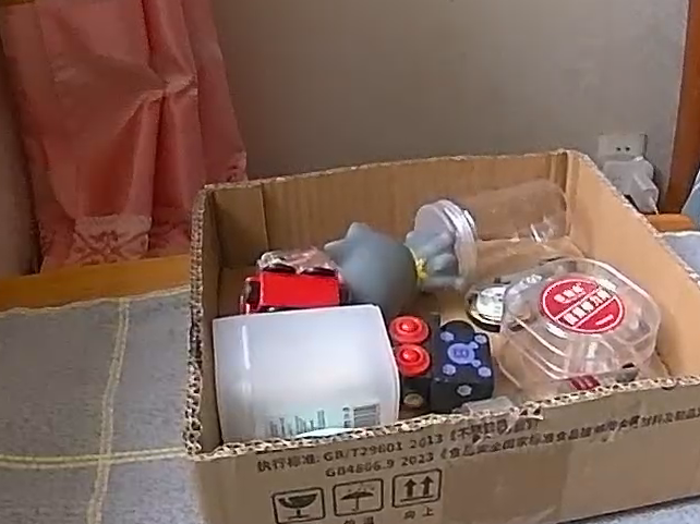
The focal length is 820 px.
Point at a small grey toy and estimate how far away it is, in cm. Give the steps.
Position in the image: (375, 268)
Endpoints: (344, 286), (409, 251)
Size in pixels = √((409 − 344)² + (286 − 251)²) = 74 px
Real size ≈ 4.2 cm
Depth = focal length × real size / size in pixels = 820 × 4.2 / 74 = 46.5 cm
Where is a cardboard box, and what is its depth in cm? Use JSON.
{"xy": [436, 479], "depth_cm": 32.0}
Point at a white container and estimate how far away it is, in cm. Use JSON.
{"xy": [291, 372], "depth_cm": 36.8}
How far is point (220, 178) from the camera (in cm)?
98.5
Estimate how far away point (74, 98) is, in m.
0.820
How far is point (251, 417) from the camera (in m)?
0.367
